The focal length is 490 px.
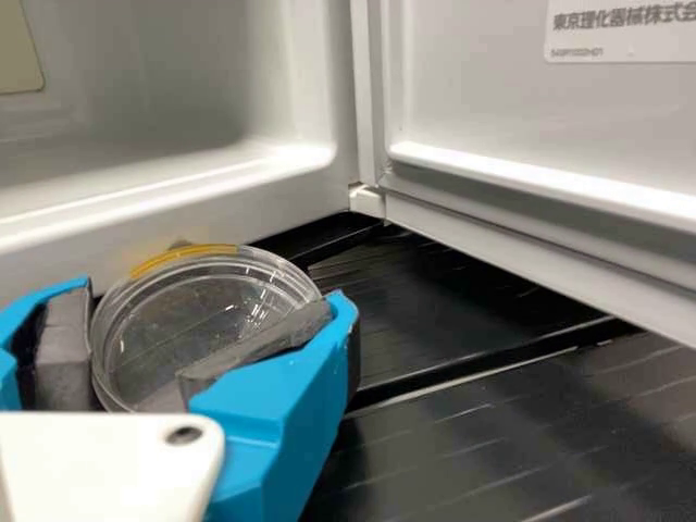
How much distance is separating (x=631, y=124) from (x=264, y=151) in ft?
0.756

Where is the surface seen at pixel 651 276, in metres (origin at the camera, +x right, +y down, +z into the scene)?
(0.102, 0.005, 0.162)

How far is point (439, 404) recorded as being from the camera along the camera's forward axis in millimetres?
199

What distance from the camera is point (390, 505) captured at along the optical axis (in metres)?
0.160

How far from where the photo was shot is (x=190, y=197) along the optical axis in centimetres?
24.9

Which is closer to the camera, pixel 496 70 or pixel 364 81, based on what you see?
pixel 496 70

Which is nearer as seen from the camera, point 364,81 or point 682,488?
point 682,488

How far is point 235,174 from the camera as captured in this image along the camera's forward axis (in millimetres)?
278

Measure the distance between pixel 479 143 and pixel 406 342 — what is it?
9.9 centimetres

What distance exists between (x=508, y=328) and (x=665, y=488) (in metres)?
0.096

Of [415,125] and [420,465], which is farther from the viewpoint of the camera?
[415,125]

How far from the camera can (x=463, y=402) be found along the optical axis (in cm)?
19.8

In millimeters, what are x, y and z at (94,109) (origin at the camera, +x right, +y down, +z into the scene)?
(-224, -137, 440)

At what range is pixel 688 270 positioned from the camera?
0.149 m

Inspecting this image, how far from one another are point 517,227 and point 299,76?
162 millimetres

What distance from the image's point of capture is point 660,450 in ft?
0.548

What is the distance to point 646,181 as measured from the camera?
0.515ft

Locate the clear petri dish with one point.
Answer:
(201, 315)
